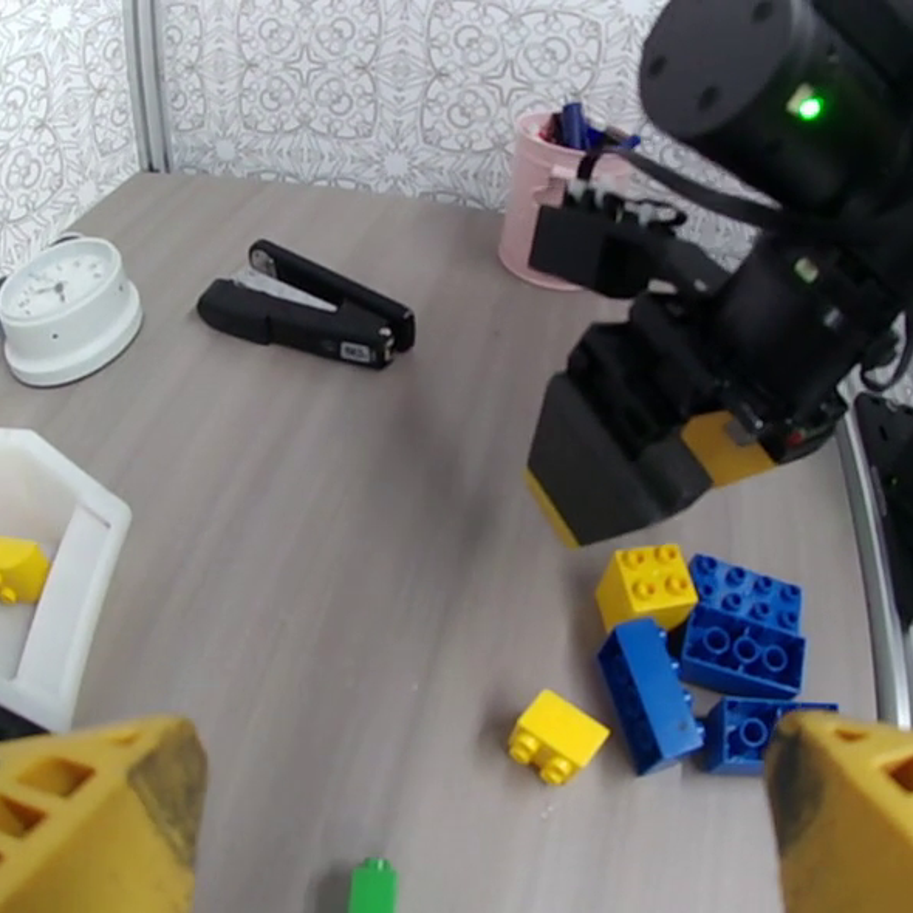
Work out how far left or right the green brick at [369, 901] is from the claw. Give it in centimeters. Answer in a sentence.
Seen from the wrist camera, the green brick at [369, 901] is offset from the fingertips by 3.9 centimeters left.

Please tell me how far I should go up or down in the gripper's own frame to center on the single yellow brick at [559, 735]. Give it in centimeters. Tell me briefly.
The gripper should go 11.7 centimeters down.

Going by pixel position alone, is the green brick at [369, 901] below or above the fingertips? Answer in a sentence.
The green brick at [369, 901] appears below the fingertips in the photo.

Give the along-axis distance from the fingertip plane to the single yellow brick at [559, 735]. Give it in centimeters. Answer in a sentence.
The forward offset of the single yellow brick at [559, 735] from the gripper's fingertips along the gripper's axis is 9.4 centimeters.

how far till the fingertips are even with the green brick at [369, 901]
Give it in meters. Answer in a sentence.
The gripper's remaining advance to be level with the green brick at [369, 901] is 0.030 meters.

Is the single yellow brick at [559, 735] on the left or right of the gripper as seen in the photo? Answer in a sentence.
Relative to the end effector, the single yellow brick at [559, 735] falls on the right.

